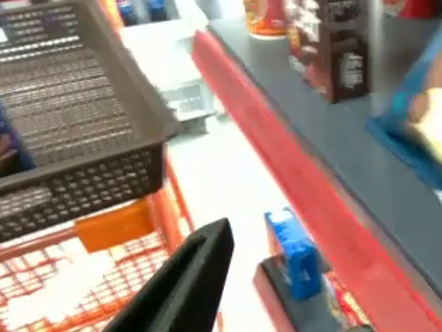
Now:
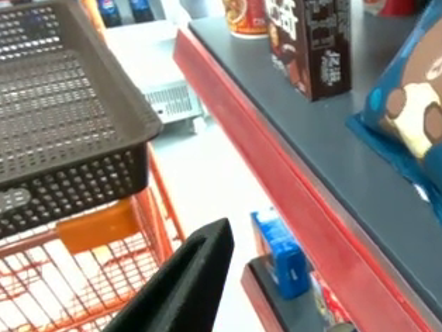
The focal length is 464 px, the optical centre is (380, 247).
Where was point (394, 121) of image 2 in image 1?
[416, 126]
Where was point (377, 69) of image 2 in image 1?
[399, 72]
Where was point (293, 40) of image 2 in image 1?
[315, 41]
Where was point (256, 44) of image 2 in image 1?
[275, 45]
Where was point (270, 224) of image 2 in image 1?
[284, 224]
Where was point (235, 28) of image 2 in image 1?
[253, 29]
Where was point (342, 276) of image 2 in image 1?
[360, 278]
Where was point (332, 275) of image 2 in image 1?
[350, 276]
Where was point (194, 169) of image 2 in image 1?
[207, 168]
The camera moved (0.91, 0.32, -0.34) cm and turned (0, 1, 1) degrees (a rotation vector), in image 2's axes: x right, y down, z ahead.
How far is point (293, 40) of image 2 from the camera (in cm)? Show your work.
Same point in image 1: (315, 41)
Lens distortion: small
Corrected for the turn = (315, 41) rotated by (0, -1, -1) degrees = (303, 42)
Shift in x = 303 − 293 = 10 px
Pixels from centre = 303 − 380 = -77 px
Depth = (focal length × move right − pixels from centre × move ahead) ÷ shift = (464 × 0.91 − (-77) × (-0.34)) ÷ 10 = (422.24 − 26.18) ÷ 10 = 396.06 ÷ 10 = 39.6 cm
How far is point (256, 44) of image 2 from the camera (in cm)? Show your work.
Same point in image 1: (275, 45)
Lens distortion: small
Corrected for the turn = (275, 45) rotated by (0, -1, -1) degrees = (263, 46)
Shift in x = 263 − 256 = 7 px, too small to triangulate
Depth ≈ 50.5 cm
